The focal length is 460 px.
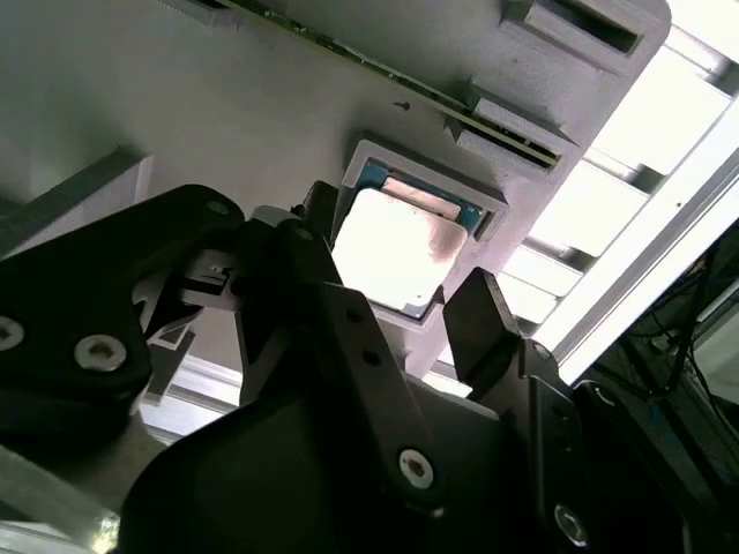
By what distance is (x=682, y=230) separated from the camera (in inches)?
7.16

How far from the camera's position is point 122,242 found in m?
0.09

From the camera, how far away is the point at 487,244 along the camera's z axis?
18.1cm

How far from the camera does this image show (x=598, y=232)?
7.25 inches

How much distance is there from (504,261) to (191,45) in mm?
138

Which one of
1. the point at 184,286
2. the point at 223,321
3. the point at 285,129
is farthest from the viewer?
the point at 223,321

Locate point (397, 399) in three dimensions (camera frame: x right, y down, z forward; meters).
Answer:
(0.005, 0.021, 0.075)

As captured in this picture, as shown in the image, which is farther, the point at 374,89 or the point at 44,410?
the point at 374,89

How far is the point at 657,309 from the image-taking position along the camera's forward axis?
1.08m

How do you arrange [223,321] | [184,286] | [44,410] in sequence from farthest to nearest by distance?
[223,321] > [184,286] > [44,410]

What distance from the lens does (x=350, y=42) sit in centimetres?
14.5

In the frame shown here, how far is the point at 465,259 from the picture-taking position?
0.607 feet

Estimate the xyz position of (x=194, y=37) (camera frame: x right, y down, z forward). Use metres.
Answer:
(-0.056, -0.076, 0.147)

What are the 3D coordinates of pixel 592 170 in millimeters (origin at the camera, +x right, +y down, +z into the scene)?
(84, -39, 170)

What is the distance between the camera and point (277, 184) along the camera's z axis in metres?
0.17

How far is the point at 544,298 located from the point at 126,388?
0.588 ft

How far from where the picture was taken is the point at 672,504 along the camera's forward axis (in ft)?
0.27

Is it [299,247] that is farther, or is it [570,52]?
[570,52]

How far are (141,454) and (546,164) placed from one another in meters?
0.13

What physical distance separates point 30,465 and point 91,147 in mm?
146

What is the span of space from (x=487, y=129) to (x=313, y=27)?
0.07 meters

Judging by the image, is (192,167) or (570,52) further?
(192,167)
